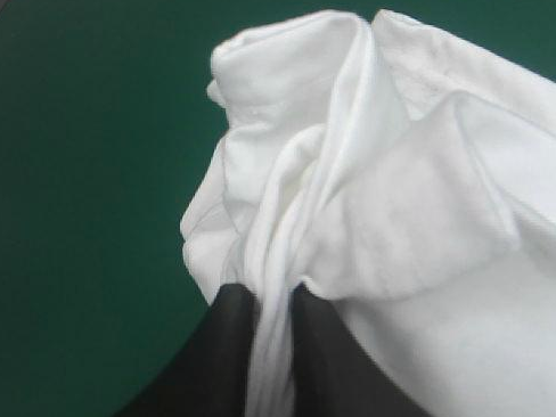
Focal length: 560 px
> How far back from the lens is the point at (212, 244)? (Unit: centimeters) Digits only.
24.3
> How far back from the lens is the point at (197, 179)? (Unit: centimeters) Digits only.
28.7
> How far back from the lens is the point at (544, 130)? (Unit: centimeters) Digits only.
16.9
